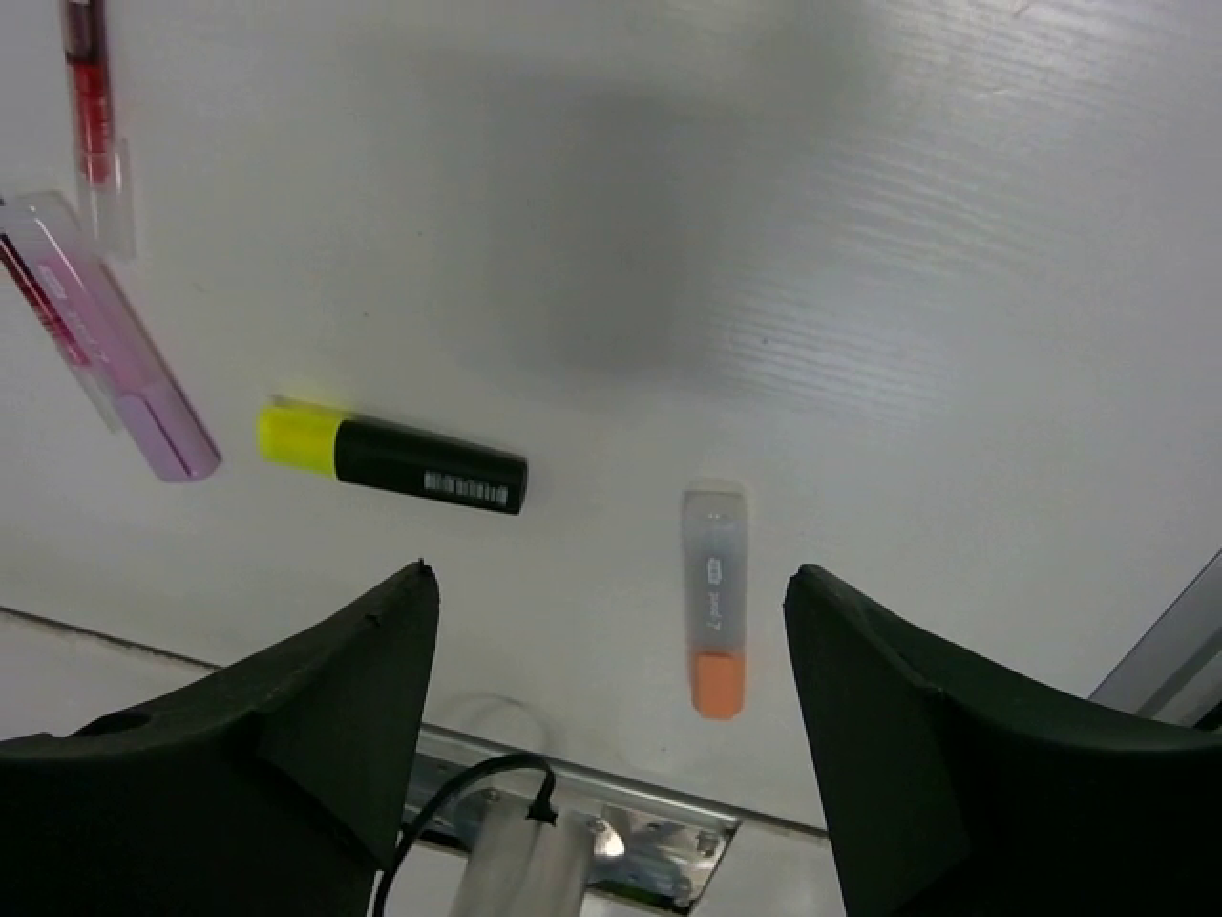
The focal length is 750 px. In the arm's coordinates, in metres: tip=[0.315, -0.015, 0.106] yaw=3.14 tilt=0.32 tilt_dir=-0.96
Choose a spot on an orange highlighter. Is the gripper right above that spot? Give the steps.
Orange highlighter: at (715, 507)
Where the gripper would land: (684, 327)
Error right in the picture ~ 0.015 m
Error up in the picture ~ -0.071 m
Picture right, in the arm's axes = (cos(yaw), sin(yaw)) = (cos(3.14), sin(3.14)) = (-1.000, 0.002)
Picture up, in the arm's axes = (-sin(yaw), cos(yaw)) = (-0.002, -1.000)
Move = error right * picture right + error up * picture up = 0.015 * (-1.000, 0.002) + (-0.071) * (-0.002, -1.000) = (-0.015, 0.071) m
Target = tip + move = (0.315, -0.015) + (-0.015, 0.071) = (0.300, 0.056) m
Length of the move = sqrt((-0.015)**2 + 0.071**2) = 0.073 m
Lined up (within 0.02 m)? 0.073 >= 0.02, so no
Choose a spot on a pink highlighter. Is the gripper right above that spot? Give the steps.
Pink highlighter: at (62, 277)
Where the gripper would land: (684, 327)
Error right in the picture ~ -0.226 m
Error up in the picture ~ 0.009 m
Picture right, in the arm's axes = (cos(yaw), sin(yaw)) = (cos(3.14), sin(3.14)) = (-1.000, 0.002)
Picture up, in the arm's axes = (-sin(yaw), cos(yaw)) = (-0.002, -1.000)
Move = error right * picture right + error up * picture up = -0.226 * (-1.000, 0.002) + 0.009 * (-0.002, -1.000) = (0.226, -0.009) m
Target = tip + move = (0.315, -0.015) + (0.226, -0.009) = (0.541, -0.024) m
Length of the move = sqrt(0.226**2 + (-0.009)**2) = 0.226 m
Lined up (within 0.02 m)? 0.226 >= 0.02, so no
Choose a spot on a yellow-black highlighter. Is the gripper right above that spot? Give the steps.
Yellow-black highlighter: at (346, 447)
Where the gripper would land: (684, 327)
Error right in the picture ~ -0.127 m
Error up in the picture ~ -0.053 m
Picture right, in the arm's axes = (cos(yaw), sin(yaw)) = (cos(3.14), sin(3.14)) = (-1.000, 0.002)
Picture up, in the arm's axes = (-sin(yaw), cos(yaw)) = (-0.002, -1.000)
Move = error right * picture right + error up * picture up = -0.127 * (-1.000, 0.002) + (-0.053) * (-0.002, -1.000) = (0.127, 0.053) m
Target = tip + move = (0.315, -0.015) + (0.127, 0.053) = (0.442, 0.038) m
Length of the move = sqrt(0.127**2 + 0.053**2) = 0.138 m
Lined up (within 0.02 m)? 0.138 >= 0.02, so no
